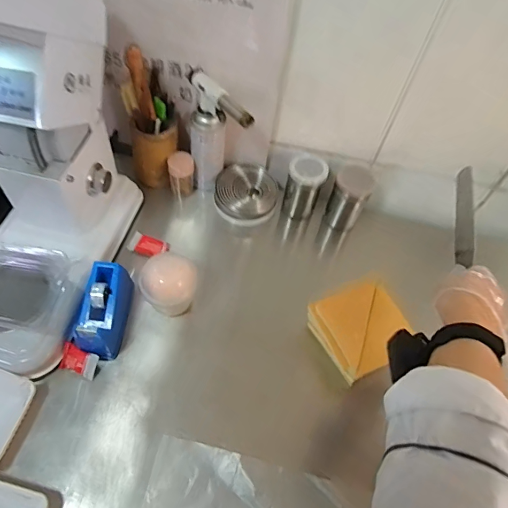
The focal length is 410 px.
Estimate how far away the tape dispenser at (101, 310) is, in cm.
65.6
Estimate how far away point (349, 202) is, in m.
0.739
